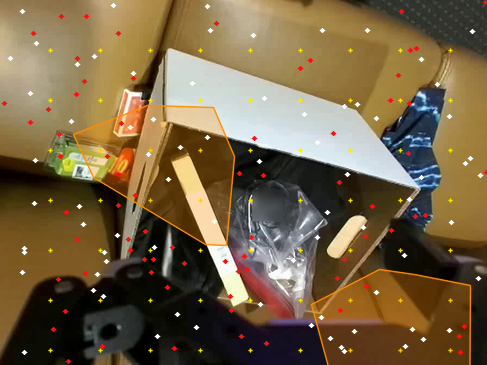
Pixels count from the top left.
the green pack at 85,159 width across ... 119 mm.
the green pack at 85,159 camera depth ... 755 mm.
